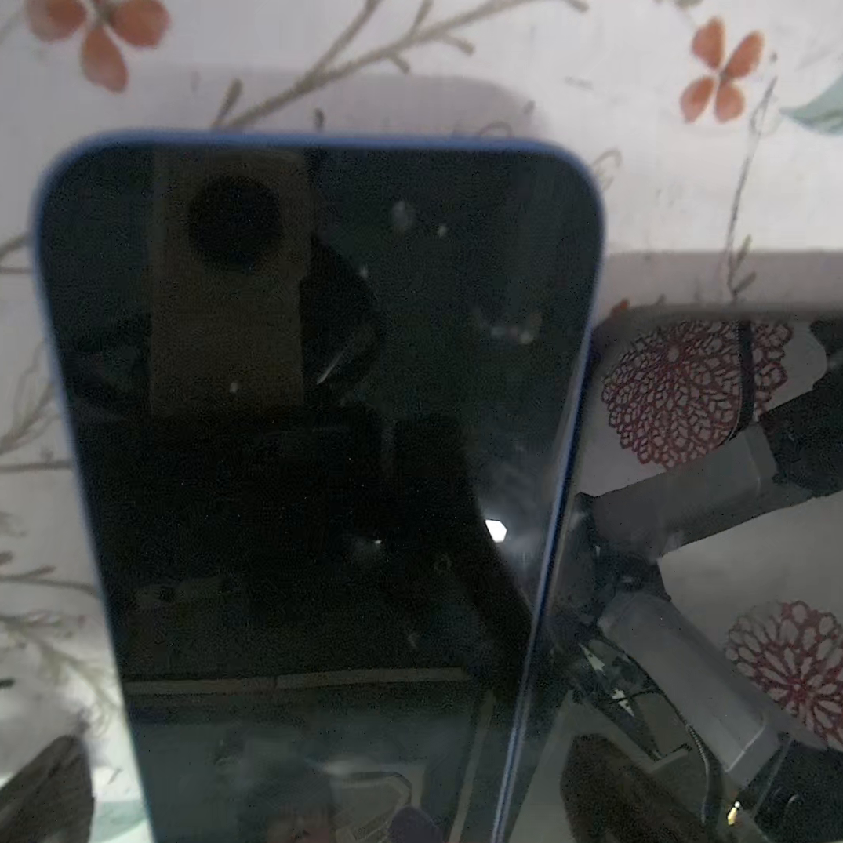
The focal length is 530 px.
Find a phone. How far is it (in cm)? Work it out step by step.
Pixel: (325, 652)
Opposite edges: (92, 535), (552, 542)
Apparent size = √((552 − 92)² + (542 − 535)²) = 460 px
Actual size ≈ 7.3 cm
Depth = focal length × actual size / apparent size = 530 × 7.3 / 460 = 8.4 cm
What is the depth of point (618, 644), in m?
0.100
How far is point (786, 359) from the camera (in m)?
0.087
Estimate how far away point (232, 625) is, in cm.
8.5
